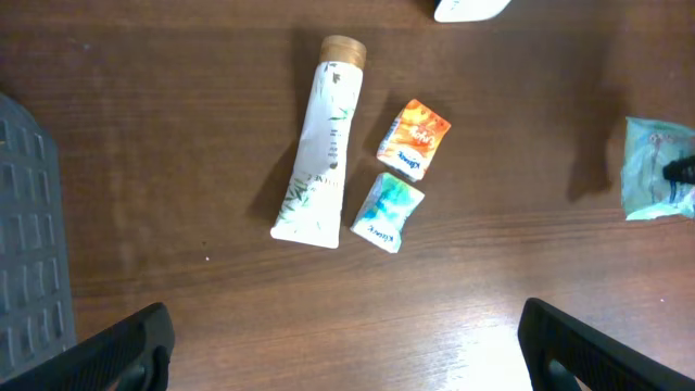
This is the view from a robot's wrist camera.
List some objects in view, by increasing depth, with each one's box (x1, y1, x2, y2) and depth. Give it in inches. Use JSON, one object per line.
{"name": "gray plastic basket", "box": [0, 94, 76, 382], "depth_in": 10.3}
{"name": "white tapered bottle", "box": [270, 36, 366, 249], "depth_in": 13.7}
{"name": "orange and white packet", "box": [377, 99, 451, 181], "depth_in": 15.2}

